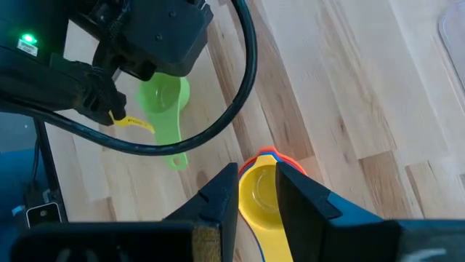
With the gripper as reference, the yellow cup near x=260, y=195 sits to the right.
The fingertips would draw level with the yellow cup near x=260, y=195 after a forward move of 12cm.
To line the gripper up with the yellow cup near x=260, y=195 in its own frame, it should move 2cm to the right and 10cm down.
